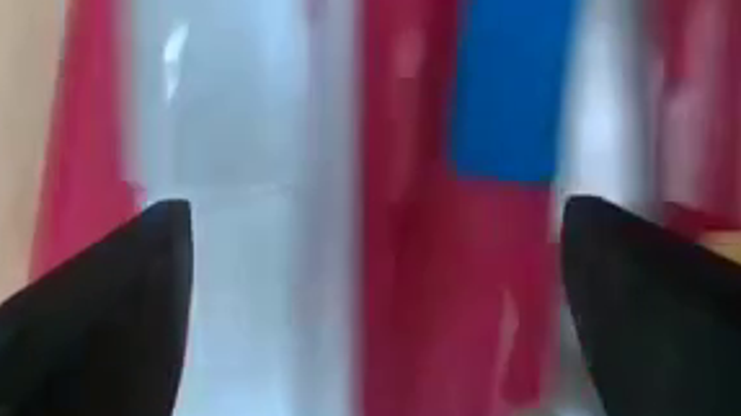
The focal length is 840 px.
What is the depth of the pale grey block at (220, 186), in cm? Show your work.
Actual span ≈ 3.8 cm
Endpoints: (138, 186), (355, 186)
Span in pixels = 355 - 138 = 217 px
Depth = focal length × actual span / span in pixels = 840 × 3.8 / 217 = 14.7 cm
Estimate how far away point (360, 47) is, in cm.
15.8
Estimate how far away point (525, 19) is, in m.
0.142
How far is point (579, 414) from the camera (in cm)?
12.3
